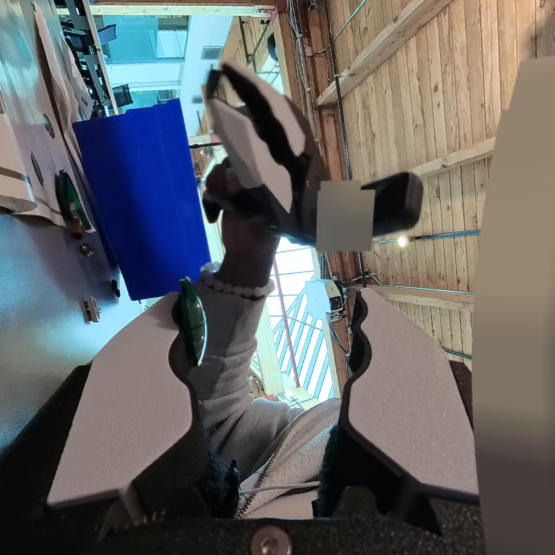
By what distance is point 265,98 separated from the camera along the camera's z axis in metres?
0.23

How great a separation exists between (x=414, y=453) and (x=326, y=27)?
5191 millimetres

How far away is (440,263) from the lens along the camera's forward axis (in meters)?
3.41

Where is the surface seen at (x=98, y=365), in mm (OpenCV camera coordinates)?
(-48, 24, 87)

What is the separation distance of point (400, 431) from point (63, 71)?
1.840ft

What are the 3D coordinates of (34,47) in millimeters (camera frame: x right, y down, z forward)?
(-195, -180, 287)

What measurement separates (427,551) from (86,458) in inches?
2.45

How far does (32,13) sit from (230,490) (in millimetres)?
479

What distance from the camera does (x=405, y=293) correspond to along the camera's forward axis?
11.931 feet

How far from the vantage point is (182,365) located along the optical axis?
0.10 metres

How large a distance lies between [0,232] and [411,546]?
14.3 cm

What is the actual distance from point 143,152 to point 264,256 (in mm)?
162

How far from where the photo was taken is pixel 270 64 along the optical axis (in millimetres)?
5022

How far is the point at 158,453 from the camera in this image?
0.06 metres

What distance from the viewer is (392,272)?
4.04 m

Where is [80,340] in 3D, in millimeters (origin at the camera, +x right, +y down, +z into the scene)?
(-103, 34, 171)

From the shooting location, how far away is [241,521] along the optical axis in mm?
48

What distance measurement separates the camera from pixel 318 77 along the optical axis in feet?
14.90
